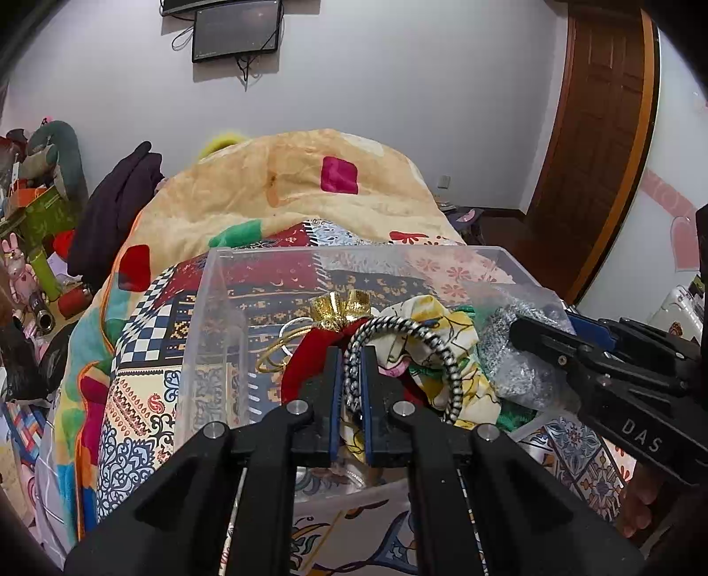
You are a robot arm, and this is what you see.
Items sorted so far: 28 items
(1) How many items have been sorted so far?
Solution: So far, 28 items have been sorted.
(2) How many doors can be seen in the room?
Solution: One door
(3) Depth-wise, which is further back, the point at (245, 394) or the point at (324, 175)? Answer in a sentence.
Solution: Out of the point at (245, 394) and the point at (324, 175), the one further from the camera is the point at (324, 175).
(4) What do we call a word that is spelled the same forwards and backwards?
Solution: A word that reads the same in both directions is called a palindrome.
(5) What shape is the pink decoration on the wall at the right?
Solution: A heart
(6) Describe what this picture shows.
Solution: A black gripper reaches over a clear plastic bin of hair accessories and cloth items on a bed with patterned covers, in a room with pale walls and a brown door.
